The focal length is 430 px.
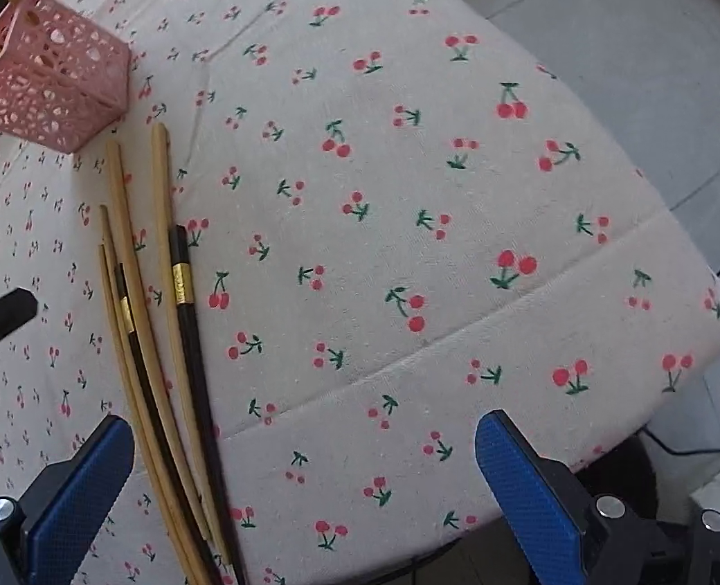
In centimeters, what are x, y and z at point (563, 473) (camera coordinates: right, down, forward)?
(4.7, 4.0, 8.2)

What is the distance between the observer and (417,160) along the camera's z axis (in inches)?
6.44

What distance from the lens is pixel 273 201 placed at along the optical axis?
0.606ft

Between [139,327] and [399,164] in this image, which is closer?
[399,164]

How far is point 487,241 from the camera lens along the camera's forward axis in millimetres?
152

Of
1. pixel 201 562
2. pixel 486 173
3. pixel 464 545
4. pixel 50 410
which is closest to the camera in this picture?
pixel 486 173

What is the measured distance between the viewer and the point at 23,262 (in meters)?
0.261

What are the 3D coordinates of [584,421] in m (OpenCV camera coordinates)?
(0.082, 0.045, 0.134)

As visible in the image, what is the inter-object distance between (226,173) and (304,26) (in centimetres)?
8.9

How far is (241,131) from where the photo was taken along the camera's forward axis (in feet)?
0.639

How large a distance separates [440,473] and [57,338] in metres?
0.252

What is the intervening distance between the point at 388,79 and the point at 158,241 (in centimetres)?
13.6

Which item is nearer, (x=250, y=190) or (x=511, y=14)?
(x=250, y=190)

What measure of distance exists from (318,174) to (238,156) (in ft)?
0.151

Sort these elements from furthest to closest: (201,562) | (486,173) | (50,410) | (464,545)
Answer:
(464,545)
(50,410)
(201,562)
(486,173)

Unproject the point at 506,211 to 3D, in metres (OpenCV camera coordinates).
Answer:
(0.055, -0.030, 0.150)

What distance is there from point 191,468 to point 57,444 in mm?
131

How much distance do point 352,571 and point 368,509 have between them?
0.107 ft

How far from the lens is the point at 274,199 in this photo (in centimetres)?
18.4

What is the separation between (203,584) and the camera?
0.558ft

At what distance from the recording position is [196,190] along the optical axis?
201 mm

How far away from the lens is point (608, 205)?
13.7 centimetres

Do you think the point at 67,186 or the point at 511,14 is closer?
the point at 67,186
